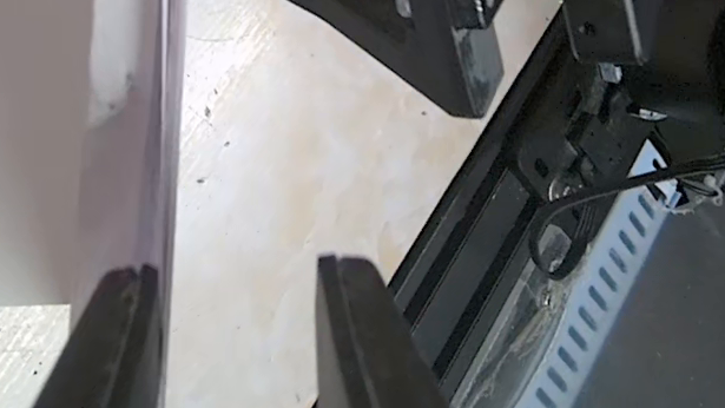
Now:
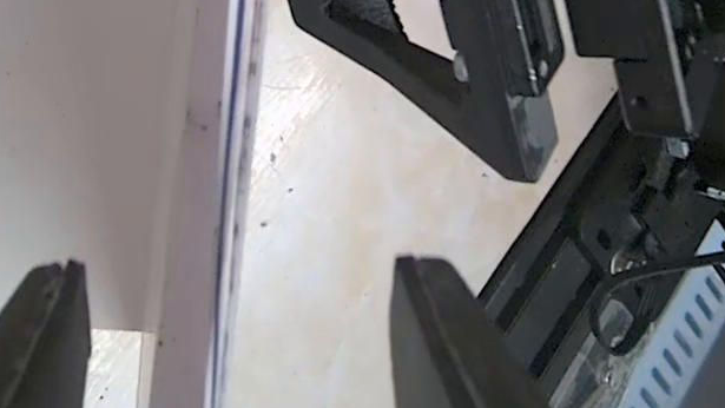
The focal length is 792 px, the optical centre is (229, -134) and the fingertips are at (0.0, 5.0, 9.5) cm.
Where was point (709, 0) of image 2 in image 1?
out of view
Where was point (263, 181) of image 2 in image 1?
[198, 137]
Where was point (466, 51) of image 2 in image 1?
out of view
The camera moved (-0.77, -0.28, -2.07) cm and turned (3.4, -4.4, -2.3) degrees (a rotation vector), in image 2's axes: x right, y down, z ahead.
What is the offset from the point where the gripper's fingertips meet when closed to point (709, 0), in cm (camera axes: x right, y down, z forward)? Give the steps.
Match in image 1: out of view, so can't triangulate
Depth by eye ≈ 18.6 cm
Right of the camera = (x - centre x) * depth / focal length = (709 - 229) * 18.6 / 792 = 11.3 cm
Down from the camera = (y - centre y) * depth / focal length = (0 - (-134)) * 18.6 / 792 = 3.1 cm
From the fingertips = (right, down, depth) - fingertips = (11.3, 3.1, 18.6) - (0.0, 5.0, 9.5) = (11.3, -1.9, 9.1) cm
Between the fingers? no
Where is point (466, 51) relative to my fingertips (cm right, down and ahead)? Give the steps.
Match in image 1: out of view, so can't triangulate
Depth by eye ≈ 18.0 cm
Right of the camera ≈ 5.4 cm
Down from the camera ≈ 3.9 cm
From the fingertips = (right, down, depth) - fingertips = (5.4, 3.9, 18.0) - (0.0, 5.0, 9.5) = (5.4, -1.1, 8.5) cm
Between the fingers? no
